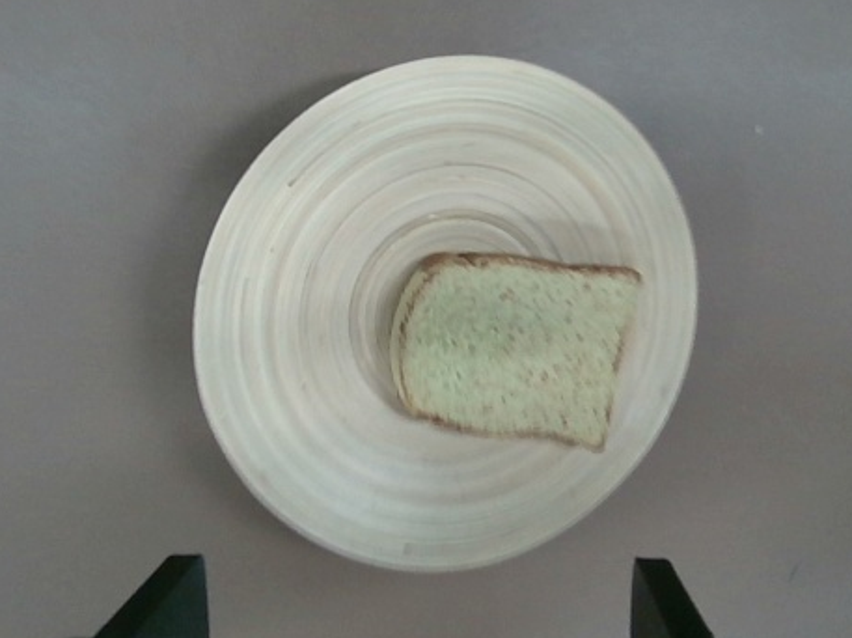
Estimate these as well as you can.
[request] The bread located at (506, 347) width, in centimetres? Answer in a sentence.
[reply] Width-wise, the bread located at (506, 347) comes in at 14.2cm.
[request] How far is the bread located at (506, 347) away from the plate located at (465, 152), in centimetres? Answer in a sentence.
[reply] A string stretched from the bread located at (506, 347) to the plate located at (465, 152) would measure 11.8cm.
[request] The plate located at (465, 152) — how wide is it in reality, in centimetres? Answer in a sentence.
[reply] The plate located at (465, 152) is roughly 30.2cm across.
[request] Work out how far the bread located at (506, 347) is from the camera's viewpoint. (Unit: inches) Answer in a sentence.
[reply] In camera coordinates, the bread located at (506, 347) has a depth of 17.3in.
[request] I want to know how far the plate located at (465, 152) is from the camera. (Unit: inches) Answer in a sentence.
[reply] The depth of the plate located at (465, 152) is 16.2in.
